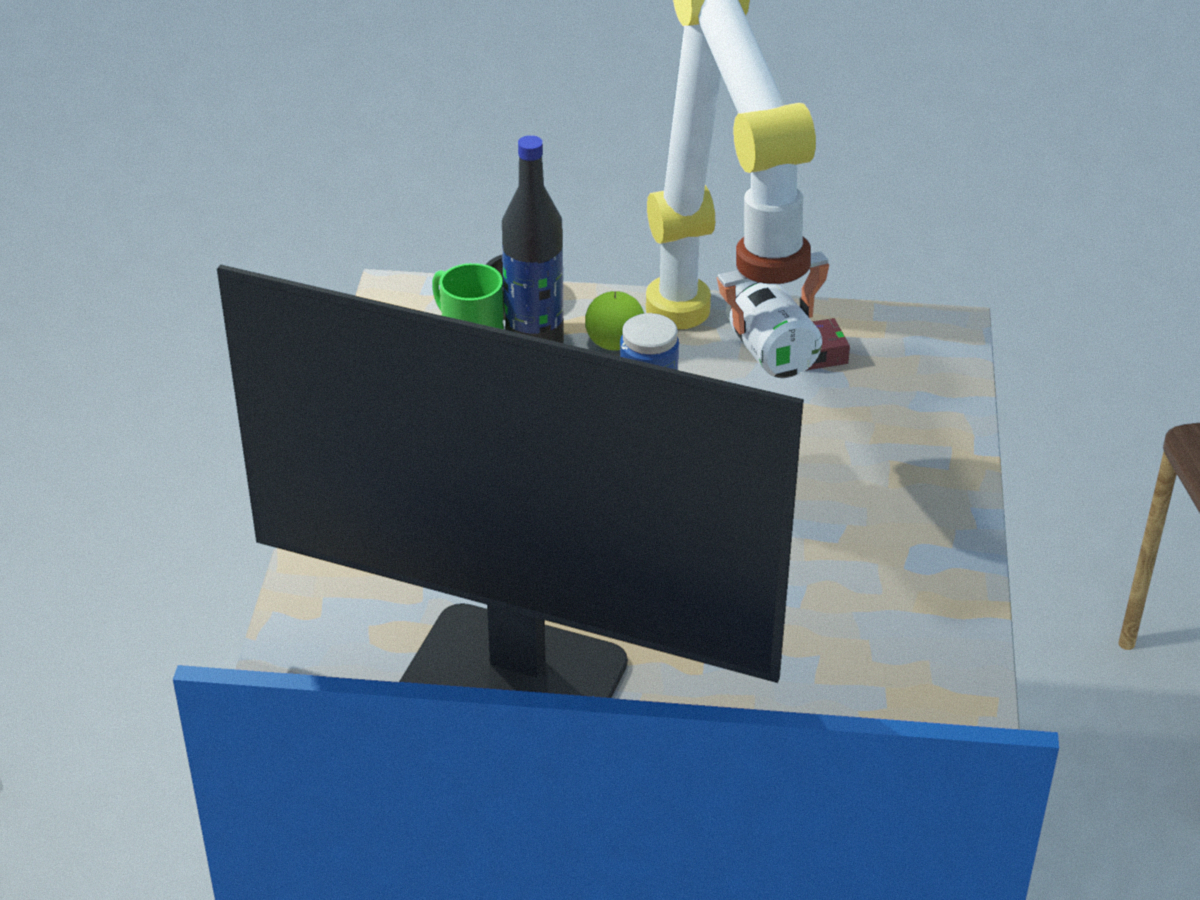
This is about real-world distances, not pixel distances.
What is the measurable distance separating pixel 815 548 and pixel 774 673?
0.35 m

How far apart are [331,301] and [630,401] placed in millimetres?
306

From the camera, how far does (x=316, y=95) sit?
482.9 centimetres

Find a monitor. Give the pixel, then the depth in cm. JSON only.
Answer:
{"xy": [517, 486], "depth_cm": 203.5}

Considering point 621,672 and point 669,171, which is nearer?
point 621,672

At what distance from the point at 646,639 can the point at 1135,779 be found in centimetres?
143.9

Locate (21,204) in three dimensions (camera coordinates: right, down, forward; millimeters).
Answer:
(-1254, -532, 4481)

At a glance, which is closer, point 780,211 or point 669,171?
point 780,211

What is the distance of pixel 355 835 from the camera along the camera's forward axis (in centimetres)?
216.7

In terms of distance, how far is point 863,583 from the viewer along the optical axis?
234.6cm

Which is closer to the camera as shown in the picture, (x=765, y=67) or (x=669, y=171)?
(x=765, y=67)

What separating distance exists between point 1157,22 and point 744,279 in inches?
124.42

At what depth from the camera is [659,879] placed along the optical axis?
2.16 m

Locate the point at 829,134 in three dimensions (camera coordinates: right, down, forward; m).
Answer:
(0.522, -0.718, 4.705)

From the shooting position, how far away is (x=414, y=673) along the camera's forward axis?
222.5 centimetres

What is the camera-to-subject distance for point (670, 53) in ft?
16.34

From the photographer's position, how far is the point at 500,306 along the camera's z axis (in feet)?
8.62

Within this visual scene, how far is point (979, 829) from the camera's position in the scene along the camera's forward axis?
81.12 inches
